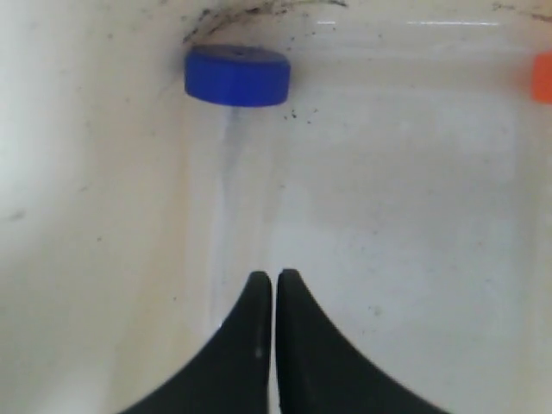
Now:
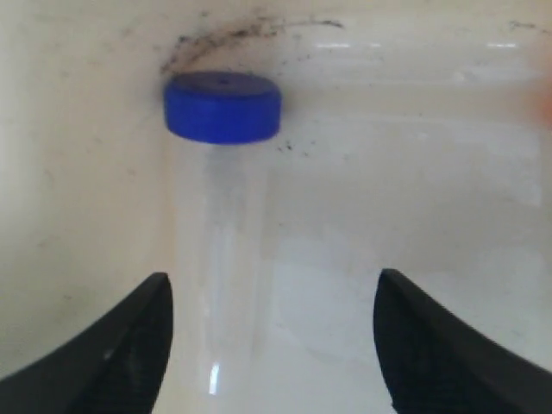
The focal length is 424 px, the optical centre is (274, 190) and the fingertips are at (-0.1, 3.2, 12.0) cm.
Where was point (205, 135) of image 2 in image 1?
[222, 97]
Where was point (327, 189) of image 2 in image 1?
[326, 154]
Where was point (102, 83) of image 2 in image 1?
[136, 46]
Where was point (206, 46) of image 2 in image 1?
[223, 20]
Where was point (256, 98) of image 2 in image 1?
[269, 66]
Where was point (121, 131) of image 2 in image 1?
[148, 93]
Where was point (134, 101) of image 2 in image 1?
[159, 67]
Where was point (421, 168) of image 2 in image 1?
[410, 135]
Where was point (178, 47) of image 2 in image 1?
[201, 18]
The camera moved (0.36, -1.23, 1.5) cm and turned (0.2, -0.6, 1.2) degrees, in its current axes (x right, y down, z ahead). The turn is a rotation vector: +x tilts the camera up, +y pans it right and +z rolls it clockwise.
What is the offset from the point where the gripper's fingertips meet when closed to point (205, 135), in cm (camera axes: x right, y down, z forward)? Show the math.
Same point in image 1: (222, 97)
Lens distortion: small
Corrected for the turn = (222, 97) rotated by (-0.2, 0.6, -1.2) degrees = (225, 100)
Disparity in y = 100 - 135 = -35 px
Pixels from centre = 100 - 190 = -90 px
Depth = (focal length * move down - pixels from centre * move ahead) / disparity = (424 * (-1.23) - (-90) * 1.5) / (-35) = (-521.52 - (-135)) / (-35) = -386.52 / (-35) = 11.0 cm
Right of the camera = (x - centre x) * depth / focal length = (205 - 274) * 11.0 / 424 = -1.8 cm
Down from the camera = (y - centre y) * depth / focal length = (135 - 190) * 11.0 / 424 = -1.4 cm
From the fingertips = (right, down, depth) - fingertips = (-1.8, -1.4, 11.0) - (-0.1, 3.2, 12.0) = (-1.7, -4.6, -1.0) cm
Would the fingertips close on that exact spot? no
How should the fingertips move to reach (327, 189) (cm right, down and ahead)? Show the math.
Same point in image 1: (326, 154)
Lens distortion: small
Corrected for the turn = (326, 154) rotated by (-0.2, 0.6, -1.2) degrees = (330, 154)
Disparity in y = 154 - 189 = -35 px
Pixels from centre = 154 - 190 = -36 px
Depth = (focal length * move down - pixels from centre * move ahead) / disparity = (424 * (-1.23) - (-36) * 1.5) / (-35) = (-521.52 - (-54)) / (-35) = -467.52 / (-35) = 13.4 cm
Right of the camera = (x - centre x) * depth / focal length = (327 - 274) * 13.4 / 424 = 1.7 cm
Down from the camera = (y - centre y) * depth / focal length = (189 - 190) * 13.4 / 424 = 0.0 cm
From the fingertips = (right, down, depth) - fingertips = (1.7, 0.0, 13.4) - (-0.1, 3.2, 12.0) = (1.8, -3.2, 1.4) cm
Would the fingertips close on that exact spot? no
